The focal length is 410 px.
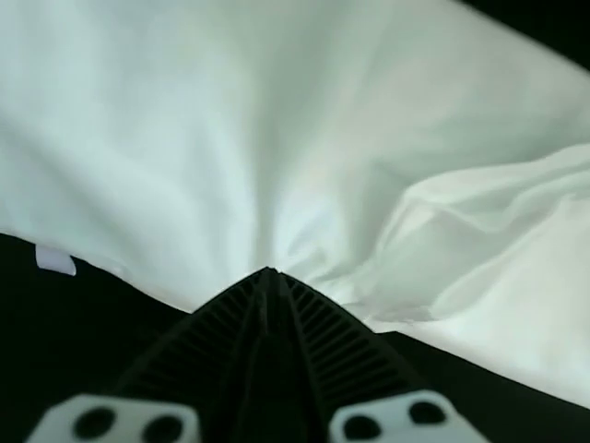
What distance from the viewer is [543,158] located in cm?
16.4

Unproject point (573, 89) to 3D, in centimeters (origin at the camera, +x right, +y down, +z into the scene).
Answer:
(10.1, -5.0, 15.7)

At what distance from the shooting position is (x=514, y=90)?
0.514 ft

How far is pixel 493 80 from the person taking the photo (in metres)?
0.155

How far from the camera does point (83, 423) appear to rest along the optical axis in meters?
0.070

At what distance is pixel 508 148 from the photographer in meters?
0.163

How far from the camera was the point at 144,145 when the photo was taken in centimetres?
15.4

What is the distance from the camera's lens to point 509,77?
15.5cm

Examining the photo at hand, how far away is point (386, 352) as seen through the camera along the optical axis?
0.094m

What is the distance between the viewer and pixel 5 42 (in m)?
0.142
